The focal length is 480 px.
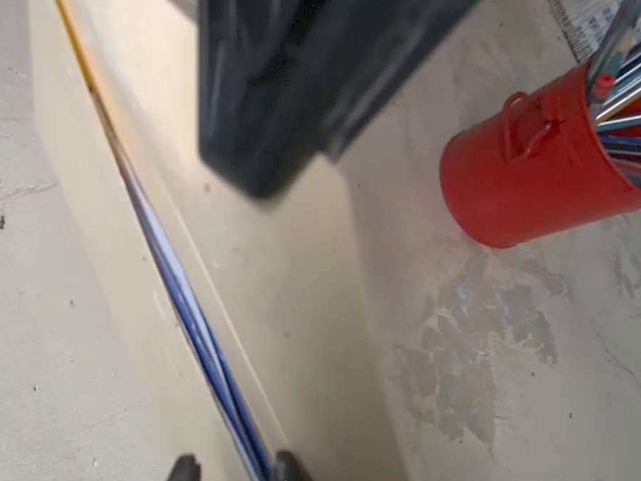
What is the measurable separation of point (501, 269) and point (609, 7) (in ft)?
0.977

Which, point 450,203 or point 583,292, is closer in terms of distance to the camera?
point 450,203

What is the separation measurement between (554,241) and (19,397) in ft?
1.369

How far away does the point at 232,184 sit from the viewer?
0.068 metres

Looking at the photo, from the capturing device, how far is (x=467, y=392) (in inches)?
14.52

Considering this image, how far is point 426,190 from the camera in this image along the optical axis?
15.51 inches

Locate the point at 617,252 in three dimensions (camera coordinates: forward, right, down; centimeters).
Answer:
(48.8, 25.8, 0.8)

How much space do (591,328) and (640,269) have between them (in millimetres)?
94

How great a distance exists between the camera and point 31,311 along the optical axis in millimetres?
237

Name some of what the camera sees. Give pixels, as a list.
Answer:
- envelope [218,242]
- letter paper [199,327]

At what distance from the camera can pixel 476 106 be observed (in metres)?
0.444

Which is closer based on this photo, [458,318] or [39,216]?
[39,216]

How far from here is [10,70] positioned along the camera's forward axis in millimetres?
255

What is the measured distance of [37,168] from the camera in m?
0.252

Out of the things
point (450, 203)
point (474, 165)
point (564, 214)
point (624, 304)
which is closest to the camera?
point (564, 214)

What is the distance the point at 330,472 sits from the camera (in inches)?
3.93

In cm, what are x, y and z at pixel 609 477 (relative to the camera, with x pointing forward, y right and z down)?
(41.9, 21.1, 16.5)

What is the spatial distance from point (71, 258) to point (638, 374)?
0.459 meters
